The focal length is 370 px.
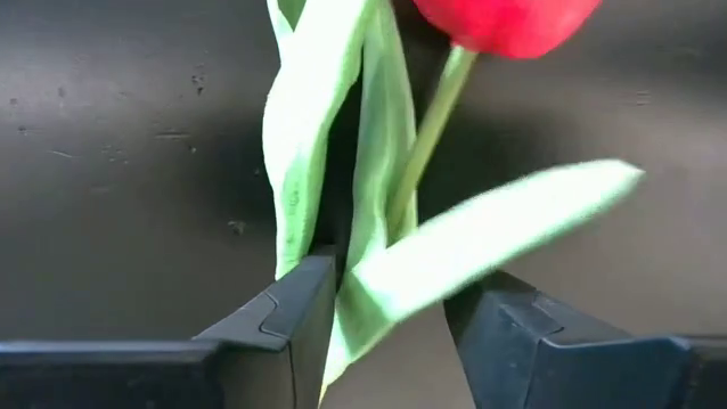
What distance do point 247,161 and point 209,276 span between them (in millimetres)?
41

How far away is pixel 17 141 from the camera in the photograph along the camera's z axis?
0.330 feet

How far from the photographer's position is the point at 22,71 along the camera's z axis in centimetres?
9.3

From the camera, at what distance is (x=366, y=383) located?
5.11 inches

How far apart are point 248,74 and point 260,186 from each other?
1.16 inches

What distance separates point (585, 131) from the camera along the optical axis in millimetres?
94

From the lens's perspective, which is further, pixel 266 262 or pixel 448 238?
pixel 266 262

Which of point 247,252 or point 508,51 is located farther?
point 247,252

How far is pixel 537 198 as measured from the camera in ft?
0.27

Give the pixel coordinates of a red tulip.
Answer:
[507,22]

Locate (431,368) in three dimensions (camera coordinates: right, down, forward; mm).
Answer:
(23, 56, 126)

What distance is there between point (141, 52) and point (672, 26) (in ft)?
0.41

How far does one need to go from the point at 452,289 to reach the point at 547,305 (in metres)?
0.02

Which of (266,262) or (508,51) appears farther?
(266,262)

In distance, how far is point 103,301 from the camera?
0.12 meters

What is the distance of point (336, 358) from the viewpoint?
0.10 meters

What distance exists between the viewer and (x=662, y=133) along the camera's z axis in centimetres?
9.4

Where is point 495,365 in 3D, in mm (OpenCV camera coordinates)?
(26, 32, 74)
